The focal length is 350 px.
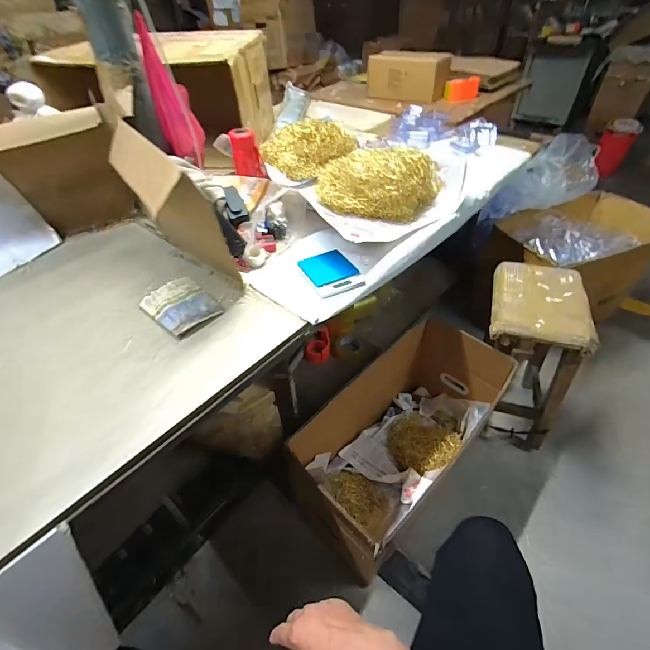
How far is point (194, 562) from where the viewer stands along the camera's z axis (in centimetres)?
98.8

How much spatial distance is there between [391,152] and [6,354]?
0.92 m

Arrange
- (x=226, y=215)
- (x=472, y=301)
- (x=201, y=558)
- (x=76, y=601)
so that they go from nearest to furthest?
(x=76, y=601), (x=226, y=215), (x=201, y=558), (x=472, y=301)

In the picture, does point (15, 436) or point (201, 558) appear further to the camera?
point (201, 558)

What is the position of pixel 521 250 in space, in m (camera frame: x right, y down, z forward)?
(0.733, -0.279, 1.319)

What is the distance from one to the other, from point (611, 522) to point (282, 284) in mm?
1207

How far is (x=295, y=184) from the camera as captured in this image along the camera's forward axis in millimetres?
1063

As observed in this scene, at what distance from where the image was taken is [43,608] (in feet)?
1.31

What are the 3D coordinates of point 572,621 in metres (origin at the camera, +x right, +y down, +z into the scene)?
(0.627, 0.750, 0.897)

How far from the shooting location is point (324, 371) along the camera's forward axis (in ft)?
4.13

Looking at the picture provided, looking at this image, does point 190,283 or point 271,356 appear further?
point 190,283

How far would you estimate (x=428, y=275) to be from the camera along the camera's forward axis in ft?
4.52

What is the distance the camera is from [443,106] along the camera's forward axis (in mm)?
1544

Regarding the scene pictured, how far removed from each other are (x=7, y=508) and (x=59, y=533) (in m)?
0.08

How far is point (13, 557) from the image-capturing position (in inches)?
15.90

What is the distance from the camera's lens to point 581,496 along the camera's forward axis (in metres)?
1.11

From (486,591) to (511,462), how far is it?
0.88 meters

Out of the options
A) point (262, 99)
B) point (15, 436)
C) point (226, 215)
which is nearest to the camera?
point (15, 436)

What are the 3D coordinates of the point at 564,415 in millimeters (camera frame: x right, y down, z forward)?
(899, 338, 1326)

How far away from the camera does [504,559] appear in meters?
0.52

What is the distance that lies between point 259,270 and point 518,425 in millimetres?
1106

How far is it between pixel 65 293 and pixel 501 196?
162.2 cm
